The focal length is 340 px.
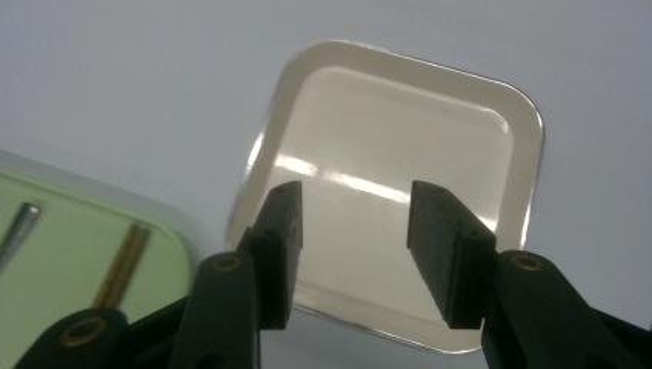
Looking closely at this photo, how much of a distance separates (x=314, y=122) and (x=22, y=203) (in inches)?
7.28

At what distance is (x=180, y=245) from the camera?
0.619ft

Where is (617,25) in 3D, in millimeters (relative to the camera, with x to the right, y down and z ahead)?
(187, -102, 213)

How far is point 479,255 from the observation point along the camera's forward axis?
71 millimetres

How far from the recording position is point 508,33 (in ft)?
0.706

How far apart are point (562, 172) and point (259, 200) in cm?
18.1

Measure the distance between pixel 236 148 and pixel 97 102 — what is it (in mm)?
99

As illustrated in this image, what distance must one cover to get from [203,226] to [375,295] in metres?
0.108

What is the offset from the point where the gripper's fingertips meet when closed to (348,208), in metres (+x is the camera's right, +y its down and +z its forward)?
(0.005, 0.007, 0.085)

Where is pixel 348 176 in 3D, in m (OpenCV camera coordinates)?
(0.014, -0.005, 0.201)

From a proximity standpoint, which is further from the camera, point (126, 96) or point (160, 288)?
point (126, 96)

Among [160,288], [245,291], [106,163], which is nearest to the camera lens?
[245,291]

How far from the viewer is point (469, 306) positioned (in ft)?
0.240

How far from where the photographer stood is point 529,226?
192mm

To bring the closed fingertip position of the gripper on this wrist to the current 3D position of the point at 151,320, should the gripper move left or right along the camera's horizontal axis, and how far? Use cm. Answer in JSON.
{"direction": "left", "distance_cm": 4.1}

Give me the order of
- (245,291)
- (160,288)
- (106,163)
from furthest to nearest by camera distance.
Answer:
(106,163) > (160,288) > (245,291)

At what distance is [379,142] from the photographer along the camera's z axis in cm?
20.4

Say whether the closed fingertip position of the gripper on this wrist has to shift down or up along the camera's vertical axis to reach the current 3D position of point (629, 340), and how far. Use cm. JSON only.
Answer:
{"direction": "down", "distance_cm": 2.0}

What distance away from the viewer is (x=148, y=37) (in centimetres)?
22.4

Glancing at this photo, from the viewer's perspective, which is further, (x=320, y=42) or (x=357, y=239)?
(x=320, y=42)

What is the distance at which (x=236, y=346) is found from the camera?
1.93 inches

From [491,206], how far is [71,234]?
0.248 m

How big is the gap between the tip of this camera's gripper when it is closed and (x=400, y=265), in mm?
93

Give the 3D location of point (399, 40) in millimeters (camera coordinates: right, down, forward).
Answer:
(48, -94, 217)

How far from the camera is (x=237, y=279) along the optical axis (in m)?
0.064

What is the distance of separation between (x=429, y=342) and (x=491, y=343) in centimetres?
13.0

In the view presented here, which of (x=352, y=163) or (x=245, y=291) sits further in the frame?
(x=352, y=163)
